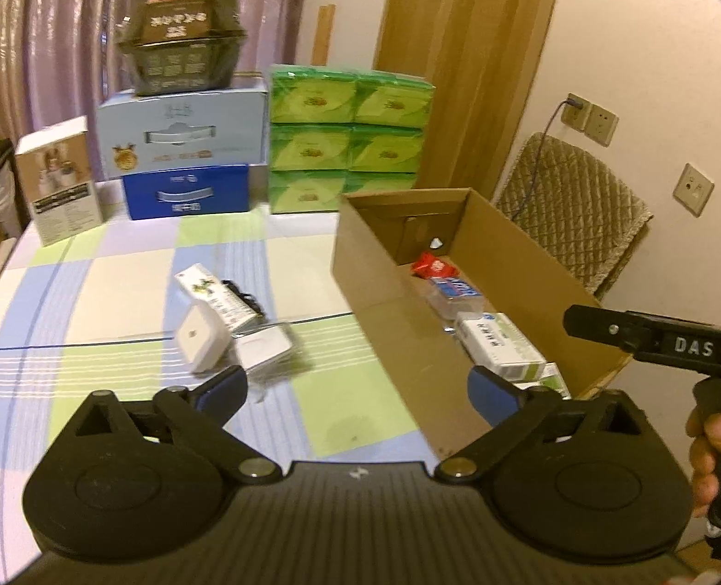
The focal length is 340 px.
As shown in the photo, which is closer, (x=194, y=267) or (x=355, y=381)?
(x=355, y=381)

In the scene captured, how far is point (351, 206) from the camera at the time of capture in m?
0.380

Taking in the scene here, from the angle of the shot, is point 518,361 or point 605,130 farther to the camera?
point 605,130

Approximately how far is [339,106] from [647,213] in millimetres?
669

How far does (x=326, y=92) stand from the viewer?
45.5cm

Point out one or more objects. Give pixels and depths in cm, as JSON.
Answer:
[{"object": "white adapter", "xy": [197, 337], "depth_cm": 32.6}, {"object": "table", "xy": [108, 286], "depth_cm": 39.1}, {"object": "box", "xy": [384, 323], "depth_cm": 35.7}]

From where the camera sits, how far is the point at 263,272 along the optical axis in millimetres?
470

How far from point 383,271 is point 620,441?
0.939ft

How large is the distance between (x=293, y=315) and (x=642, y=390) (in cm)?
86.2

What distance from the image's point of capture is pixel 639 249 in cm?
61.3

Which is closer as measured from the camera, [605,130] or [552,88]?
[605,130]

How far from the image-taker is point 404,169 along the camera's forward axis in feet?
1.901

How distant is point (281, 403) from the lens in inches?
13.15

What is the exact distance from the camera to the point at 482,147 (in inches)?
35.41

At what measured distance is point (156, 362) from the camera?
1.097ft

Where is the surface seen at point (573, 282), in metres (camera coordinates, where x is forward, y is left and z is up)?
(0.352, -0.253, 0.011)

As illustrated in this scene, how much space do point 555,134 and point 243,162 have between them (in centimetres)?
80.9

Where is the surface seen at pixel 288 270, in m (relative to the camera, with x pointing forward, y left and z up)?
(0.481, 0.102, 0.031)
